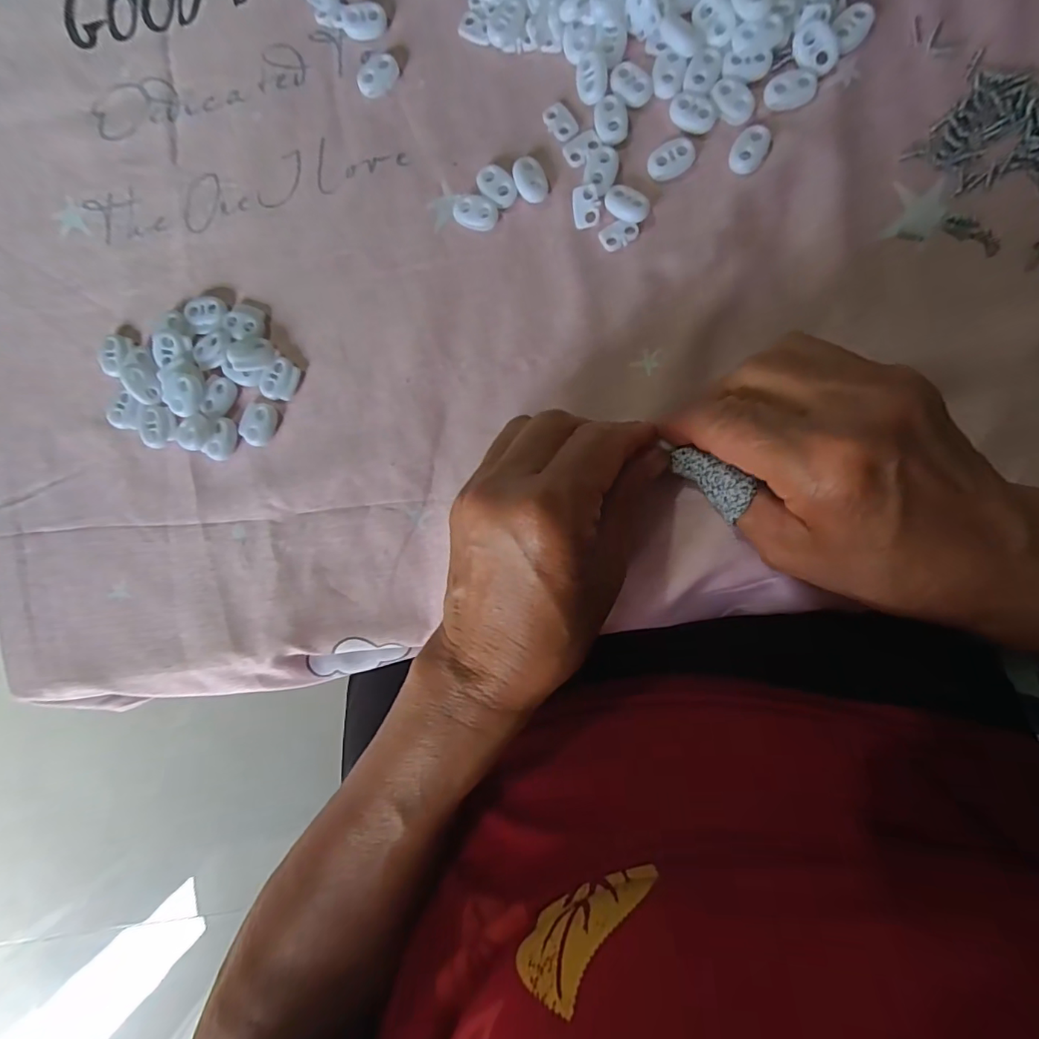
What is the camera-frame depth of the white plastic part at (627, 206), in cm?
25.0
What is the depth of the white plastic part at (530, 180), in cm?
25.6
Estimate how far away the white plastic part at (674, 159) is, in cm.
24.8
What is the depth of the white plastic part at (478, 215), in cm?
26.0
